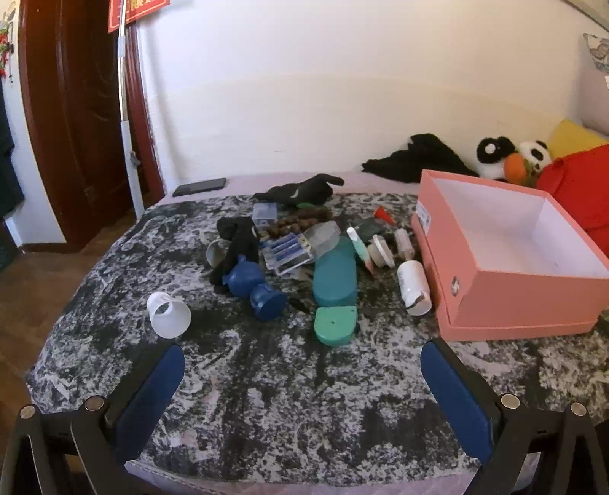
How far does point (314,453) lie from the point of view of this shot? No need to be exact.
~0.22 metres
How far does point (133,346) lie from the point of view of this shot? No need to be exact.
~0.33 metres
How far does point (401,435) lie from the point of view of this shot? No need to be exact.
~0.22 metres
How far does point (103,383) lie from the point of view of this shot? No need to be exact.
~0.27 metres
